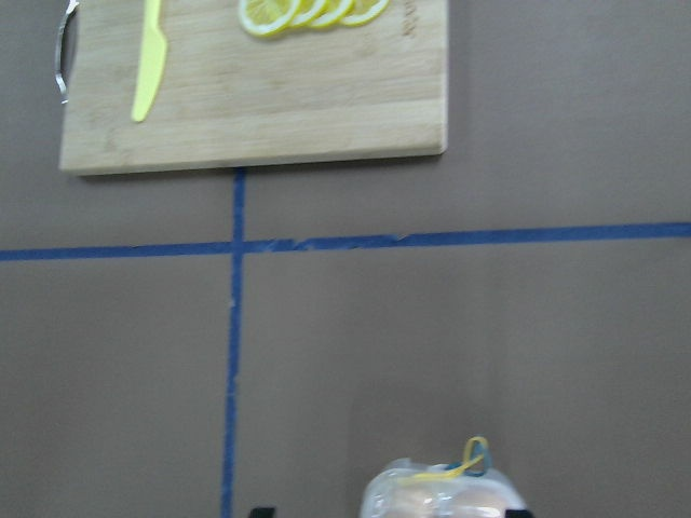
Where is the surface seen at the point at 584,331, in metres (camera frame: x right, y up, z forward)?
(0.164, -0.051, 0.344)

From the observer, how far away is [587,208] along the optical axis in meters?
0.352

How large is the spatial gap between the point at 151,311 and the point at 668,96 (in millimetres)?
426

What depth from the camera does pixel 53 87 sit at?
466 millimetres

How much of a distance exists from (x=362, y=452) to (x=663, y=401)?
20.8cm

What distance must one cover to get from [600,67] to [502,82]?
6.8cm

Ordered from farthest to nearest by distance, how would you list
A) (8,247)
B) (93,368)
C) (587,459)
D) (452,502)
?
(8,247), (93,368), (587,459), (452,502)

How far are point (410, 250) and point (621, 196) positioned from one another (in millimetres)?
151

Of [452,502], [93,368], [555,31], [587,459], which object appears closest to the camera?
[452,502]

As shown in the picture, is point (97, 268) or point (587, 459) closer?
point (587, 459)

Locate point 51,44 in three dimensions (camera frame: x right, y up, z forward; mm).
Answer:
(-281, 202, 472)

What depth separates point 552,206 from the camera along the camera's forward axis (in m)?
0.357

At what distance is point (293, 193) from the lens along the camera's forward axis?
1.318ft

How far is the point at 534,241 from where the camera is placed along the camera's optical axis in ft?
1.172

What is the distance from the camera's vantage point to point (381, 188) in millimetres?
386

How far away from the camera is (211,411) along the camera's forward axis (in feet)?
1.308

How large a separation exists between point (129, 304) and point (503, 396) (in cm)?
31.0

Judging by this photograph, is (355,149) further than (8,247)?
No

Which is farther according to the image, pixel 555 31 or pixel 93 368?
pixel 93 368

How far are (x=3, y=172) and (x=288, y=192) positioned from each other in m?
0.286

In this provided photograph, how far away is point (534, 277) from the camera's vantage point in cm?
35.5

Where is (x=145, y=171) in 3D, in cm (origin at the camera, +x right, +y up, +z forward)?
(-17.3, 7.4, 42.8)

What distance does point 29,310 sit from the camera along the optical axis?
44.6 centimetres
